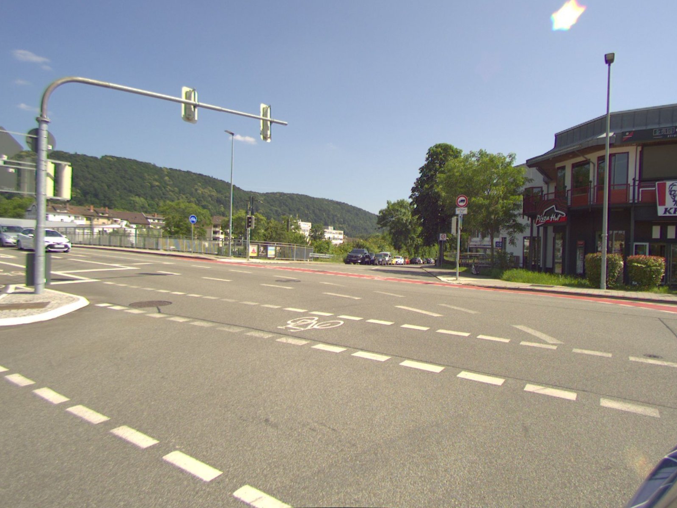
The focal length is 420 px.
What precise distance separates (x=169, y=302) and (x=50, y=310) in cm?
236

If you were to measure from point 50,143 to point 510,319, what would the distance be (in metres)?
11.3

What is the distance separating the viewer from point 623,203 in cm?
2063

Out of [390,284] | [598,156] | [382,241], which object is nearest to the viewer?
[390,284]

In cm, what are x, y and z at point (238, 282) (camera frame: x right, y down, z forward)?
(-341, 92, 1430)

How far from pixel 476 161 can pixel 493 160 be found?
309 centimetres

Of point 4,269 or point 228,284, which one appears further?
point 4,269

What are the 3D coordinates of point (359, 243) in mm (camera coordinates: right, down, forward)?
(2958, -1416, 57513)

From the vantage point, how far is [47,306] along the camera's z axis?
844 cm

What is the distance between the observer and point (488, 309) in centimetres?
965

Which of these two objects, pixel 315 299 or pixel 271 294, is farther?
pixel 271 294

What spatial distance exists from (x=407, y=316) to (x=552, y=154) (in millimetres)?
20771

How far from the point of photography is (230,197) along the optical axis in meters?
32.0

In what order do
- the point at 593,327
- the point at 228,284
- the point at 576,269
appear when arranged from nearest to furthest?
1. the point at 593,327
2. the point at 228,284
3. the point at 576,269

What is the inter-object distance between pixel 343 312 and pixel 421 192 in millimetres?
35732

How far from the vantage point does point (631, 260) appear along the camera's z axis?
1773cm

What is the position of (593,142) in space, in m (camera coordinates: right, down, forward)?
(13.16, -5.52, 21.54)

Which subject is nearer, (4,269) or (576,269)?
(4,269)

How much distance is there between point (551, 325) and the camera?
7.89 metres

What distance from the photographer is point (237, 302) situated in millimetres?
9862

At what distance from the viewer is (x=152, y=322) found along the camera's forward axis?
7427 mm

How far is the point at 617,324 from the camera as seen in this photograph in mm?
8152

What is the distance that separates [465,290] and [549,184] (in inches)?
939
